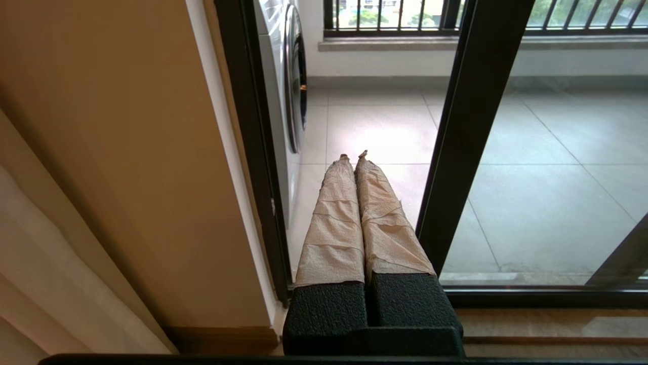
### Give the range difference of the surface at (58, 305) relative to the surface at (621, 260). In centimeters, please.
approximately -33.6 centimeters

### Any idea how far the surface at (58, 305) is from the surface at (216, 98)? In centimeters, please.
approximately 43.5 centimeters

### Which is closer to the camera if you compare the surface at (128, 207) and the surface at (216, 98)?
the surface at (216, 98)

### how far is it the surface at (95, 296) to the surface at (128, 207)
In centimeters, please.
approximately 17.3 centimeters

